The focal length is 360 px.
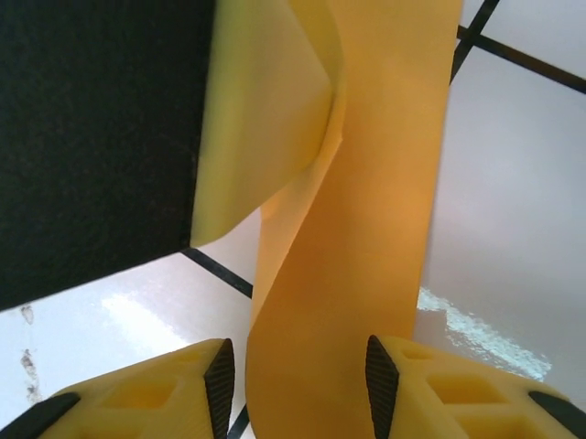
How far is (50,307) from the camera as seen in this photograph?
0.125 metres

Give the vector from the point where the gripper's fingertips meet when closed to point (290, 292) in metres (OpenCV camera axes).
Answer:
(-0.003, -0.014, 0.016)

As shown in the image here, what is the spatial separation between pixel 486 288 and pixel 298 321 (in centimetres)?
5.5

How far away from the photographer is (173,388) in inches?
2.71

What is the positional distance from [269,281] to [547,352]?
0.262ft

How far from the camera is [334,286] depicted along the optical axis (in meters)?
0.107

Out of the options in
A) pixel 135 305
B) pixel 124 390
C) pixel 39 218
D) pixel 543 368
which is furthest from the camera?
pixel 135 305

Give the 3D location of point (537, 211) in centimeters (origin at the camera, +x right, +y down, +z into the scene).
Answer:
(6.9, -0.3, 10.1)

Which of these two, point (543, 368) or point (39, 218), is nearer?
point (39, 218)

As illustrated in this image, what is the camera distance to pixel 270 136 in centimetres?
5.4

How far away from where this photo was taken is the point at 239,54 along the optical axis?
39 millimetres

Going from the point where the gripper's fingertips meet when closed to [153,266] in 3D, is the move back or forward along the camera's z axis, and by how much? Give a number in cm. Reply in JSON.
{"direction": "forward", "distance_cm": 2.7}

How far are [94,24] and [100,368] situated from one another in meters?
0.121

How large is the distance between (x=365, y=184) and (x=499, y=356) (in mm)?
61

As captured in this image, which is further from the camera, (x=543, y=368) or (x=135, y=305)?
(x=135, y=305)

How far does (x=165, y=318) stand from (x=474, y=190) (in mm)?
104

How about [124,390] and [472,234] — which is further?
[472,234]

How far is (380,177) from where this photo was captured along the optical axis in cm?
10.8

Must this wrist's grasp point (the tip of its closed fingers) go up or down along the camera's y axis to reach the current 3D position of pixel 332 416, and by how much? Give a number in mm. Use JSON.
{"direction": "down", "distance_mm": 22}

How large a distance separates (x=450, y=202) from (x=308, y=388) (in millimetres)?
69

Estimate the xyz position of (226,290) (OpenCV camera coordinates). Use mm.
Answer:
(-21, 21, 115)

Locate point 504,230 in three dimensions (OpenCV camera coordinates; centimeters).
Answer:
(6.0, 0.2, 10.2)

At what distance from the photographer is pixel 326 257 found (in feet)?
0.356

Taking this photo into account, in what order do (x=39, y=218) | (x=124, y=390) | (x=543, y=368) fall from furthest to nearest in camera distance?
(x=543, y=368)
(x=124, y=390)
(x=39, y=218)

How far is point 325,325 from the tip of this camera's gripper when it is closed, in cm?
1.6

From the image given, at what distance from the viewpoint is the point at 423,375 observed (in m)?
0.069

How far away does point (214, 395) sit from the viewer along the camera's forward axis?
0.075 meters
